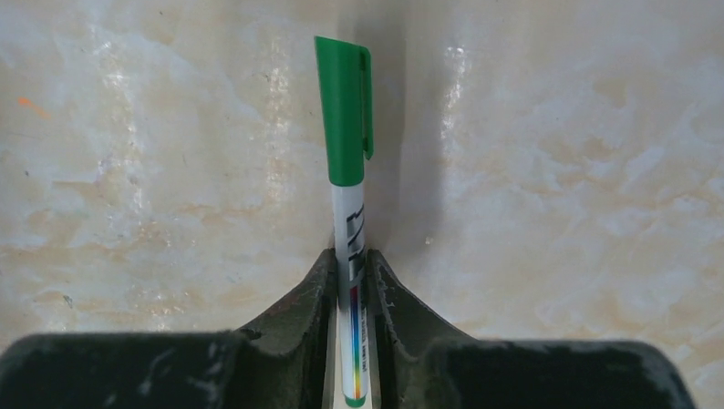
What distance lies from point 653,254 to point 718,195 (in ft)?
0.094

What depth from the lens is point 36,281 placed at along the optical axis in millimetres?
167

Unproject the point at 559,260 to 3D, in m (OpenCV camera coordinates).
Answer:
(0.075, 0.022, 0.149)

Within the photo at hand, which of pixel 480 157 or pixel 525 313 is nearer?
pixel 480 157

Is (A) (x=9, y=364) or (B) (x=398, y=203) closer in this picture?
(A) (x=9, y=364)

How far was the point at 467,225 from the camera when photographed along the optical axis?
0.145m

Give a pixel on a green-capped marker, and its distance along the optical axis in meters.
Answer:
(346, 110), 0.113 meters

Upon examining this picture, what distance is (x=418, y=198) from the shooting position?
0.141 meters

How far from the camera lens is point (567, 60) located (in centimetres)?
11.9

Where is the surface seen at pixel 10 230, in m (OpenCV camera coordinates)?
(-0.141, 0.011, 0.157)

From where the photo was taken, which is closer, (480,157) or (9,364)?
(9,364)

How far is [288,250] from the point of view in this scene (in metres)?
0.154

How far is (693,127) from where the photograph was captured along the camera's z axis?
0.125 meters

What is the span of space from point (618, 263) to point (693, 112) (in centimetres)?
5.8

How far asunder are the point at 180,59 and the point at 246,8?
2.8 centimetres

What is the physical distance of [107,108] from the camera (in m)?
0.134

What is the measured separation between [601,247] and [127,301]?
194 millimetres

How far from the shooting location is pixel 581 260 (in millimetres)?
149
